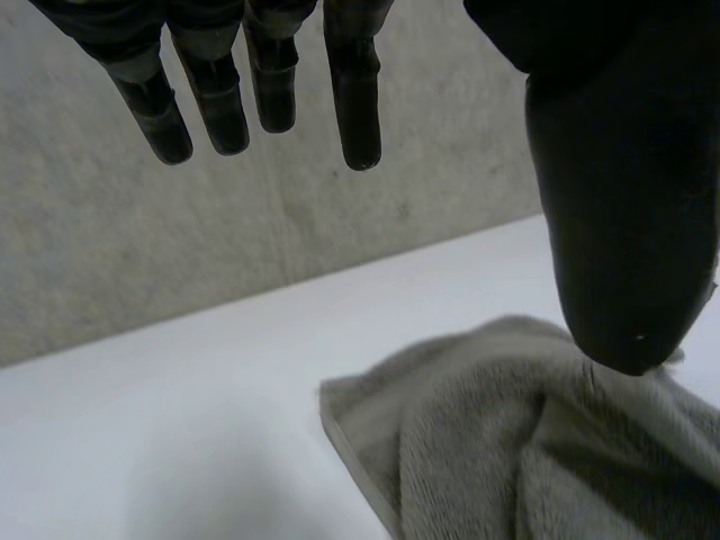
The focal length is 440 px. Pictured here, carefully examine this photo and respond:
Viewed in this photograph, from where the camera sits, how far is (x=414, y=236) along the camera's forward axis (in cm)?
76.3

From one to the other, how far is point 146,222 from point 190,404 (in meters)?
0.281

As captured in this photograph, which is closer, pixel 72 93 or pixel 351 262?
pixel 72 93

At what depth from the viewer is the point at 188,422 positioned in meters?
0.378

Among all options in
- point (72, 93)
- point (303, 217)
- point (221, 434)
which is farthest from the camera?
point (303, 217)

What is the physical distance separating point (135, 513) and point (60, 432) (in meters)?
0.155

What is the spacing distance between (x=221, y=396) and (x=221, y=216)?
0.287m

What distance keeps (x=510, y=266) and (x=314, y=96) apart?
369 mm

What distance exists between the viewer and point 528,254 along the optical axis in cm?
65.6

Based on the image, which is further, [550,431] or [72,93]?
[72,93]

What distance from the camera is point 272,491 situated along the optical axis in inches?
11.66

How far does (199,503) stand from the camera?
29.3cm

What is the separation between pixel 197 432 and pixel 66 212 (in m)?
0.346

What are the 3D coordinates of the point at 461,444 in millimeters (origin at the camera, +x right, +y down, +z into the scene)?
(59, 101, 260)

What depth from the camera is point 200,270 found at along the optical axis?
0.617 m

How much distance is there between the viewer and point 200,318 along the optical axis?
600 mm

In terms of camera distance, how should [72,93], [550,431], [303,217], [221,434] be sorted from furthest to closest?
1. [303,217]
2. [72,93]
3. [221,434]
4. [550,431]

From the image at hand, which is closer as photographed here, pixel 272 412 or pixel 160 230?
pixel 272 412

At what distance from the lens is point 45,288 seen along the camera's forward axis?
539 mm

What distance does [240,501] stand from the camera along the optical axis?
11.47 inches

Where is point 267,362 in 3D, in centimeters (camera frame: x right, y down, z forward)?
(-9.8, 9.3, 46.0)

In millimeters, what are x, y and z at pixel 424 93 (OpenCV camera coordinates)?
(102, -290, 710)

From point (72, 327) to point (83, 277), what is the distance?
2.69 inches
